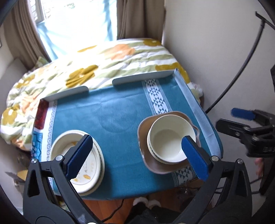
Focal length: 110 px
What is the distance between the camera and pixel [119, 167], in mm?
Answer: 251
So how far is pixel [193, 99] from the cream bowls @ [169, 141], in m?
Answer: 0.173
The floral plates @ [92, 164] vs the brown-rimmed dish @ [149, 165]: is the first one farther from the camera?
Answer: yes
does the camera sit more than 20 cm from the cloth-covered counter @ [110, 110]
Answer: yes
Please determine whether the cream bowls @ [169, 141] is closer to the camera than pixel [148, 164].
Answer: no
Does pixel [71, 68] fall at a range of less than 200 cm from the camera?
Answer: yes
